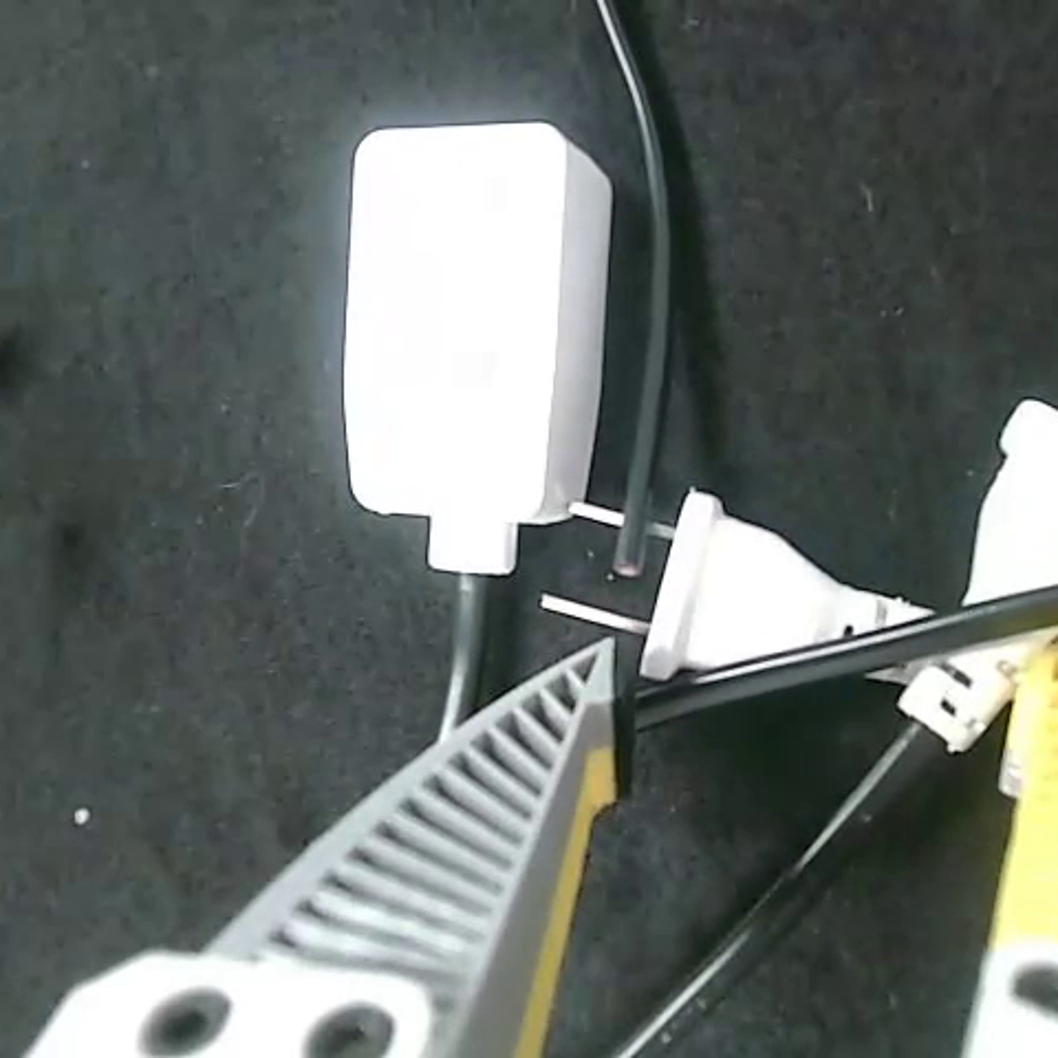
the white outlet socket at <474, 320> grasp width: 3 cm
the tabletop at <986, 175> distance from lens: 13 cm
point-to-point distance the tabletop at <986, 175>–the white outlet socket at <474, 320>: 7 cm
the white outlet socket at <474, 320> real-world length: 6 cm
